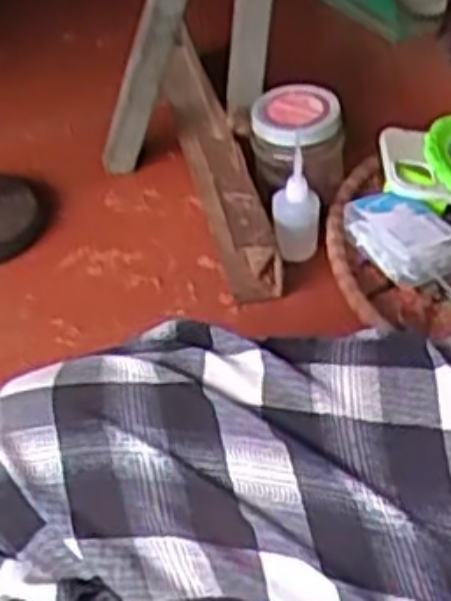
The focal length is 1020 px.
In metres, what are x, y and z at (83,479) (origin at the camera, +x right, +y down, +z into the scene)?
(-0.066, 0.083, 0.485)

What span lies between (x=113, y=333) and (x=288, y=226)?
15.6 centimetres

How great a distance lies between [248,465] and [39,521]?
0.102 metres

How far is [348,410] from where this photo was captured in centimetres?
46.7

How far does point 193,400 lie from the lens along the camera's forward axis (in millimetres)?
489

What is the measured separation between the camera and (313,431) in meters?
0.465

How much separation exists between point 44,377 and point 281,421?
0.461ft

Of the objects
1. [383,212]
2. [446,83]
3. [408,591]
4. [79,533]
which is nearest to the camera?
[408,591]

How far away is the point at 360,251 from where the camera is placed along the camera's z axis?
2.561ft

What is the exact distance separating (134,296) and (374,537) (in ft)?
1.233

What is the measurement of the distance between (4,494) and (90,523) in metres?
0.048

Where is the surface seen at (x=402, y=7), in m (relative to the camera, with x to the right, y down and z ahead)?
(0.183, -0.303, 1.045)

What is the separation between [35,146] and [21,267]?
164mm

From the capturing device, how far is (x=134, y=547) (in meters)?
0.471

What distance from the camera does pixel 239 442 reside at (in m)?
0.471

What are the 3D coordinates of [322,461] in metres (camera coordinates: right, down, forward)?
(0.043, 0.072, 0.454)

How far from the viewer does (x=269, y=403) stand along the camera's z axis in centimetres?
47.8

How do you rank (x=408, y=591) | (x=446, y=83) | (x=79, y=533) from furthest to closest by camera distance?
(x=446, y=83), (x=79, y=533), (x=408, y=591)

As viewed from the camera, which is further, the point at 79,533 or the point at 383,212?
the point at 383,212

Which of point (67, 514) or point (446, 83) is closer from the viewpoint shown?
point (67, 514)

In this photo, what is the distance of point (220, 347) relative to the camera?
1.693 ft

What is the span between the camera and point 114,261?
0.800 metres
